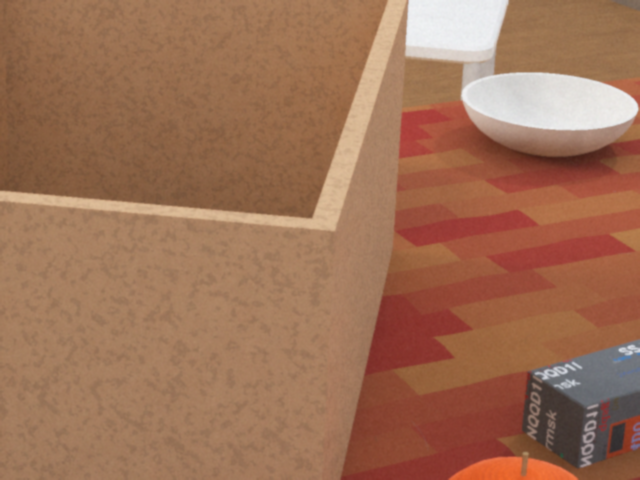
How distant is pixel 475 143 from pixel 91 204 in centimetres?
63.3

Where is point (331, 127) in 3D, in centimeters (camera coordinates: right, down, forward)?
(0.7, -7.0, 108.5)

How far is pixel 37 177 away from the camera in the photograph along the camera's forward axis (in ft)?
3.686

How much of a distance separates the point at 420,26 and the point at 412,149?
5.311 feet

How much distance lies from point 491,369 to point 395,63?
180 mm

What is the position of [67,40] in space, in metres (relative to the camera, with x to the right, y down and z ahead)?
(-0.157, -0.124, 1.085)

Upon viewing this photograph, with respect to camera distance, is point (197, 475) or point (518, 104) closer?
point (197, 475)

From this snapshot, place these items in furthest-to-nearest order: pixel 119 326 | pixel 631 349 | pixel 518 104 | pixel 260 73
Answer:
pixel 518 104 → pixel 260 73 → pixel 631 349 → pixel 119 326

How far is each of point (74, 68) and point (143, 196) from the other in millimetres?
93

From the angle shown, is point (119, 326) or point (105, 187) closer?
point (119, 326)

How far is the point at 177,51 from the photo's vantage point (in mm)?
1078

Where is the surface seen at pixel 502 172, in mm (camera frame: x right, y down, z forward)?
(132, -49, 1263)

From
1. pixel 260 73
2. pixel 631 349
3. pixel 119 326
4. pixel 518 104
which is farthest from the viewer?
pixel 518 104

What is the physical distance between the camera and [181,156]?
1.105 meters

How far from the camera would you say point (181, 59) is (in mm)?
1080

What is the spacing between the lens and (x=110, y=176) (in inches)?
43.96

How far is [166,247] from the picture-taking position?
2.365 feet

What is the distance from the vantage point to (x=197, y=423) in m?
0.752

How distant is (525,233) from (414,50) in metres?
1.678

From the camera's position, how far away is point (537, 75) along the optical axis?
136.8 centimetres

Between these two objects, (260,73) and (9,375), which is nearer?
(9,375)

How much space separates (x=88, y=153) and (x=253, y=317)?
1.350 ft

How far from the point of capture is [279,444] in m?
0.751
